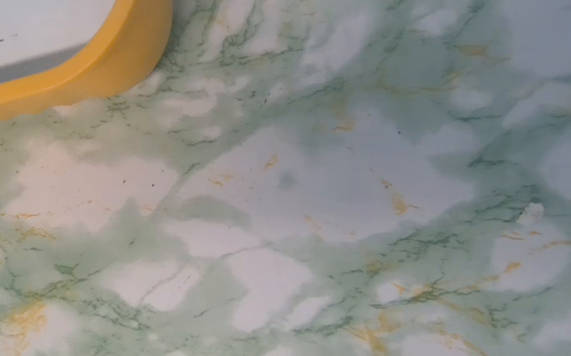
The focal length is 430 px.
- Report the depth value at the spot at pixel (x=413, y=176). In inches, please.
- 8.4in
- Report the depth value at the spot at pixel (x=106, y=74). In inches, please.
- 6.6in
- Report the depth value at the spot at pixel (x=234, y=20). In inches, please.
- 8.9in
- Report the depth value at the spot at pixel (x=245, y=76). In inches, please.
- 8.8in
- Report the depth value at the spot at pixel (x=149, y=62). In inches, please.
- 7.6in
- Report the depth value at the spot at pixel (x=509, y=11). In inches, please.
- 8.5in
